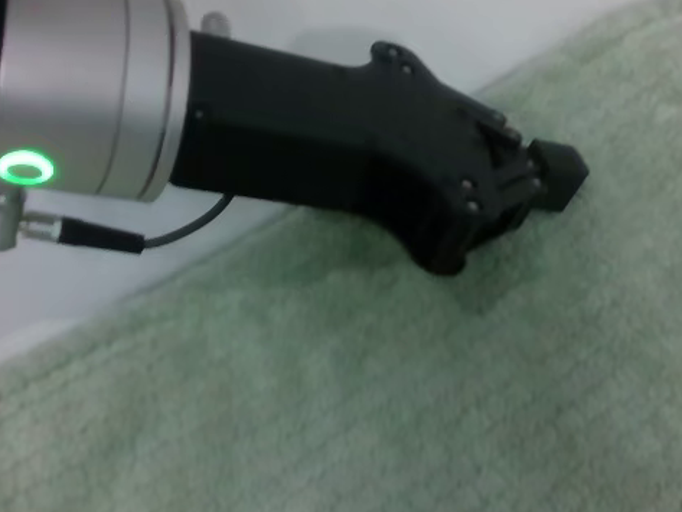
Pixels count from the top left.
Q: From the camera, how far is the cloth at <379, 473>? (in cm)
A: 26.9cm
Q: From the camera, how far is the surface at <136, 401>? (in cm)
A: 28.5cm
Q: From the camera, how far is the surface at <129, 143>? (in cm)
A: 22.3cm
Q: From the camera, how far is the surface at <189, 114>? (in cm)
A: 22.5cm
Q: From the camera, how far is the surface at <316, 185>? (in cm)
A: 25.1cm
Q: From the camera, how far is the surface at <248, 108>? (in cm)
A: 23.1cm
